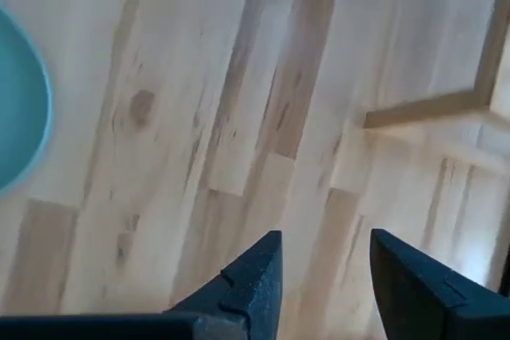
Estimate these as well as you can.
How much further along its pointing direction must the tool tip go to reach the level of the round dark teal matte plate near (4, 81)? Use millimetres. 184mm
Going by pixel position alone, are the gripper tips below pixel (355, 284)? no
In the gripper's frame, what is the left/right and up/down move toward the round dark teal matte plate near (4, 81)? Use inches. left: 9.7in / up: 1.6in
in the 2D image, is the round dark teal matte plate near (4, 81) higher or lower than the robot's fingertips higher
